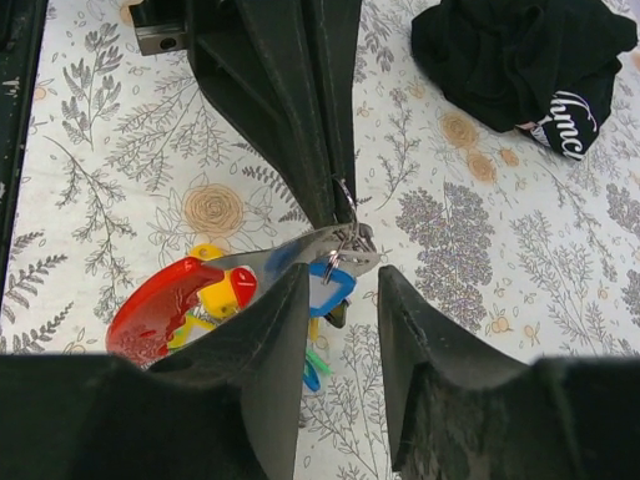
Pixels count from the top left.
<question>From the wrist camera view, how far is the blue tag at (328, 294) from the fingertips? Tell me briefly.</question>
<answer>roughly 3.8 centimetres</answer>
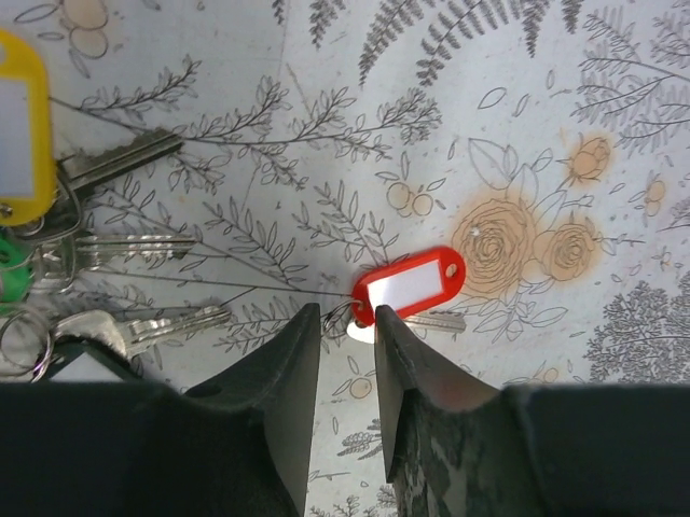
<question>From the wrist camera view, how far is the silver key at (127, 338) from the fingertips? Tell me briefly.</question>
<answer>roughly 7.2 centimetres</answer>
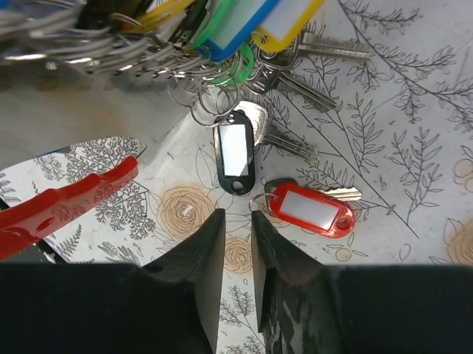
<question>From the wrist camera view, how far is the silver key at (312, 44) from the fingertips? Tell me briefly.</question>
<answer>roughly 9.2 centimetres</answer>
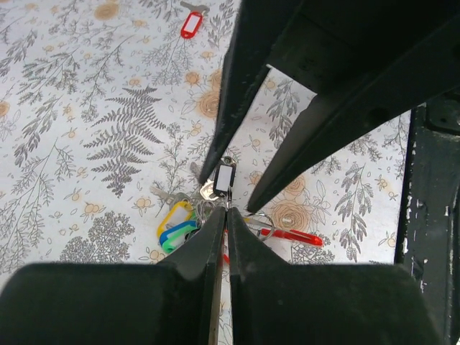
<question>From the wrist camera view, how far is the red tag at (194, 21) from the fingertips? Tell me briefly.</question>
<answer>roughly 36.9 centimetres</answer>
